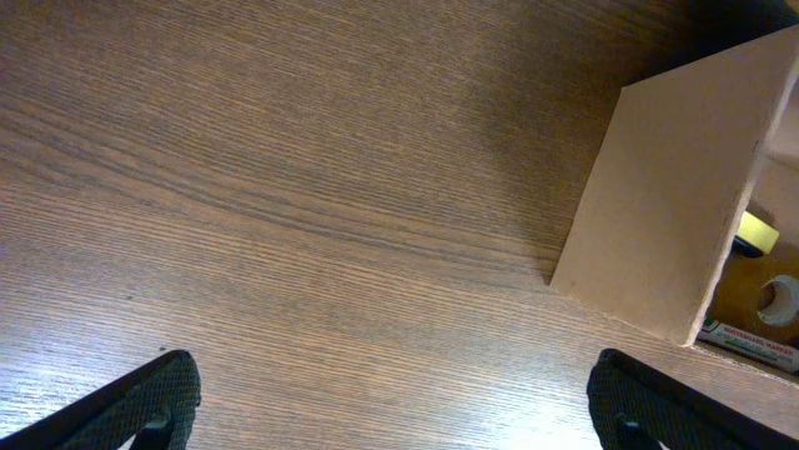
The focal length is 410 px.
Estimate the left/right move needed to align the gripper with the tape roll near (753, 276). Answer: Right 24 cm.
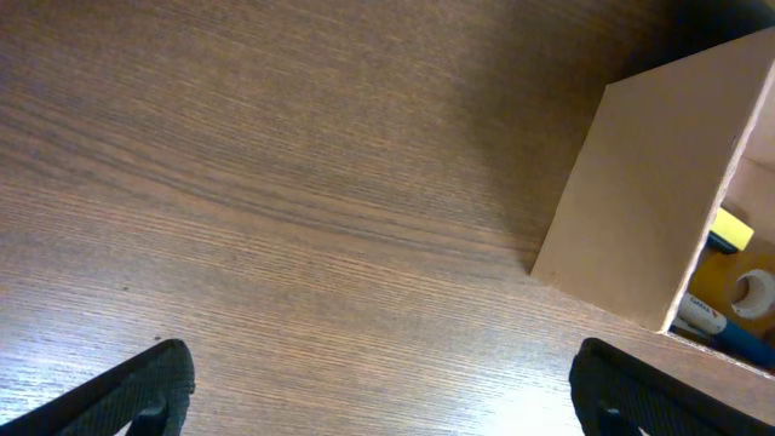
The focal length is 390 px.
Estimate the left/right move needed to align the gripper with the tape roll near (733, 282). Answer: Right 24 cm.
